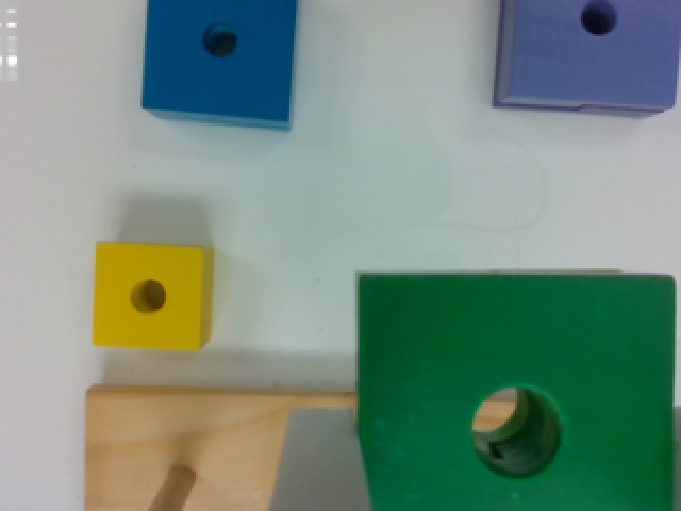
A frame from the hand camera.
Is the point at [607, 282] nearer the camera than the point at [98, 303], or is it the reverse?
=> point at [607, 282]
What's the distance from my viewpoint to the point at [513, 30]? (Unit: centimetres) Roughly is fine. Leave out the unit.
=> 31
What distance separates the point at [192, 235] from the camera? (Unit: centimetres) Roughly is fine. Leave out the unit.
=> 33
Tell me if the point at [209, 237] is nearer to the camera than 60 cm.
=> yep
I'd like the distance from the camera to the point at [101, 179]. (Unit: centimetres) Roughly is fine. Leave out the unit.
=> 33
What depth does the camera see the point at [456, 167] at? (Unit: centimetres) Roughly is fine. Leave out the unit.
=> 33
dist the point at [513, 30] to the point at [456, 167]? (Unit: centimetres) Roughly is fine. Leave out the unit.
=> 7
